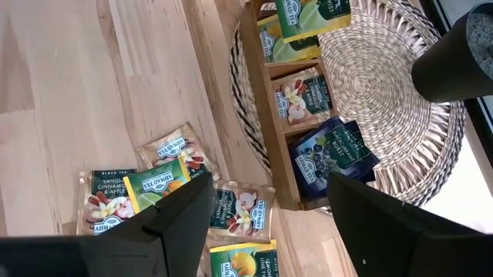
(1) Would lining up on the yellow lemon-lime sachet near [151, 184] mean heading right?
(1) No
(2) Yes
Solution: 1
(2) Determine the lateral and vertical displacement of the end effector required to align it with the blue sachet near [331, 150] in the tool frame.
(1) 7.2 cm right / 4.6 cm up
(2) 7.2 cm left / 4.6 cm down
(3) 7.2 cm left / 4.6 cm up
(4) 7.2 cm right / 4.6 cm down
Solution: 4
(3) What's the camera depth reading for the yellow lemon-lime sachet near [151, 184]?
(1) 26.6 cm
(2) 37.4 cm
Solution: 1
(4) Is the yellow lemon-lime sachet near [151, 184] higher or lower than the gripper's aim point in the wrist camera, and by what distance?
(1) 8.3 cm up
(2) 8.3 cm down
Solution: 2
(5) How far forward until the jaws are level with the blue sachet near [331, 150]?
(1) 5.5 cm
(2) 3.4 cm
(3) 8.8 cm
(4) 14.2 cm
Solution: 4
